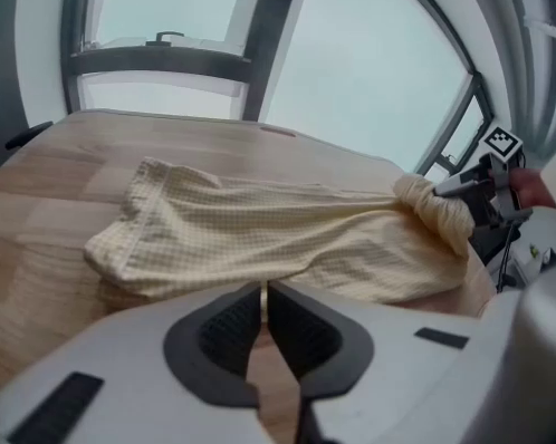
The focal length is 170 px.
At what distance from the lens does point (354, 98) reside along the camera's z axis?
77.4 centimetres

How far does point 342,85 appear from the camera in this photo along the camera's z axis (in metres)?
0.705

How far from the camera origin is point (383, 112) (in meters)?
0.865

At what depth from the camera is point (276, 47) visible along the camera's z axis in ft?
1.500

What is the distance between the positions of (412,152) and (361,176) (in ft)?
4.243

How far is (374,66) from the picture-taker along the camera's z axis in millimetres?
631

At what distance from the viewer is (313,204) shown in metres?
0.271

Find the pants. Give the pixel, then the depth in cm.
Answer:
[284, 234], 21.6 cm

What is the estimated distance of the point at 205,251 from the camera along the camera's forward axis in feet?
0.530

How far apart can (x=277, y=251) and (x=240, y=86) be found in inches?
30.11

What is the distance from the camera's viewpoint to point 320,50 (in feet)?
1.810

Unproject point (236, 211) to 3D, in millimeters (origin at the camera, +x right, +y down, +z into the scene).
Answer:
(-52, -13, 204)

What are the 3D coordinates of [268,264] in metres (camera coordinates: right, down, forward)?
(-0.010, 0.046, 0.176)

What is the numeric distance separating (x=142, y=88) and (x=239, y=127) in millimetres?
608

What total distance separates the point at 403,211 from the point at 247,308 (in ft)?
1.351

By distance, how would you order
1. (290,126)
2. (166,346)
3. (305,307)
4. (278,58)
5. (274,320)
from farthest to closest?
1. (290,126)
2. (278,58)
3. (274,320)
4. (305,307)
5. (166,346)

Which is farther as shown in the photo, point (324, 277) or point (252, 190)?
point (252, 190)
